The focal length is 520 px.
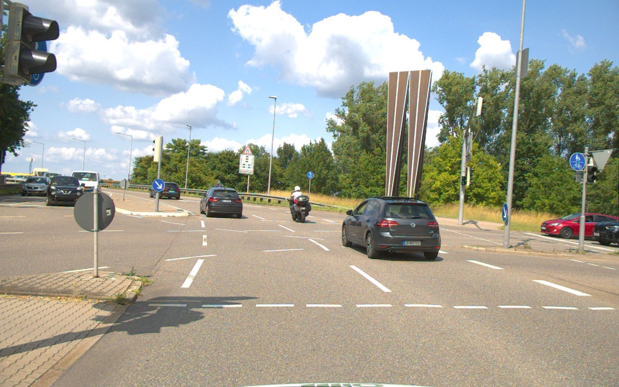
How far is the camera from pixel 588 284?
995cm

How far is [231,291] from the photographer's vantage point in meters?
8.03

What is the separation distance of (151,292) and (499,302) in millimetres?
5126

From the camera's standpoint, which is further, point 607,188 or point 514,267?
point 607,188

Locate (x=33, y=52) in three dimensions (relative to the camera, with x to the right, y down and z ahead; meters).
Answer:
(-2.48, -1.16, 4.59)

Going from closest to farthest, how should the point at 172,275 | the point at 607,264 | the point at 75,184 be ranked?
the point at 172,275 → the point at 607,264 → the point at 75,184

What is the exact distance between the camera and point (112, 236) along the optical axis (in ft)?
48.9

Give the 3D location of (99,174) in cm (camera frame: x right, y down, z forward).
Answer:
(-1573, -109, 3801)

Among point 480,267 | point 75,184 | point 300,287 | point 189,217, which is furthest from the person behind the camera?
point 75,184

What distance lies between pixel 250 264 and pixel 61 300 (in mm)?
4555

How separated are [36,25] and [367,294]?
18.9ft

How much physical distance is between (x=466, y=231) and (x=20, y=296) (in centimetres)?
2276

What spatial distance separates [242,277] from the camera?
9385 mm

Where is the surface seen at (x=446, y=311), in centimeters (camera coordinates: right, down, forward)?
(178, 156, 704)

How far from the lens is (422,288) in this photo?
28.8 feet

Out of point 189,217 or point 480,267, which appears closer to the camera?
point 480,267

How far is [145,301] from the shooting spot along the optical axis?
7.16 metres

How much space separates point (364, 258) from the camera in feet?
42.0

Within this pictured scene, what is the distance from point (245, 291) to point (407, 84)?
41098 millimetres

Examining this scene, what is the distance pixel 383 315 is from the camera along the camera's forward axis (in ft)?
21.7

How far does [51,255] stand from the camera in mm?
10627

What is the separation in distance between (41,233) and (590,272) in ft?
46.8
